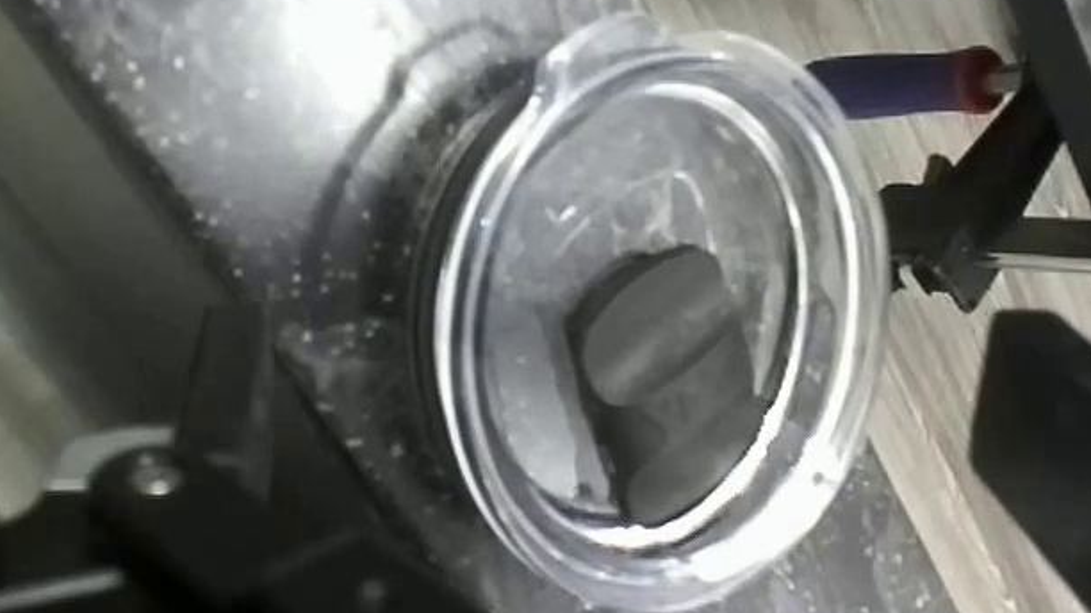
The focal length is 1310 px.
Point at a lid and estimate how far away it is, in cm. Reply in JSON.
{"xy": [653, 291], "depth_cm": 20.1}
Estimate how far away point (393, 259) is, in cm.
18.6
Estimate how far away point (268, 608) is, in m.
0.091
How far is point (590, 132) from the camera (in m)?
0.195
